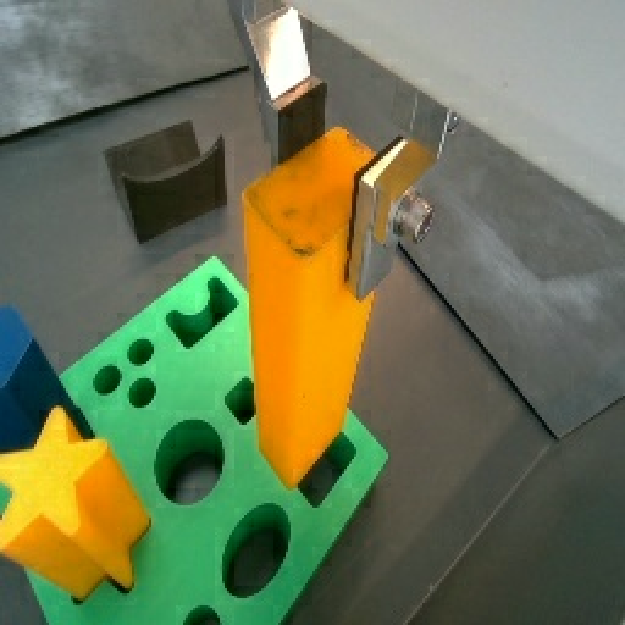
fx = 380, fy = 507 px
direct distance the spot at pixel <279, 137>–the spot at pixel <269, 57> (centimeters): 1.9
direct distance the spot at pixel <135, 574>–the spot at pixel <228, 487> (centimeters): 7.4
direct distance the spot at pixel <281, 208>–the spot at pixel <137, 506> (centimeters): 19.7
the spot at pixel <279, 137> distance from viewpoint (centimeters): 13.0
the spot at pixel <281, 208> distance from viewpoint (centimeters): 12.8
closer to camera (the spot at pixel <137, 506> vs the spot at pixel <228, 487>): spot at pixel <137, 506>
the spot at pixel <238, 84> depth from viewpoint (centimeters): 65.3
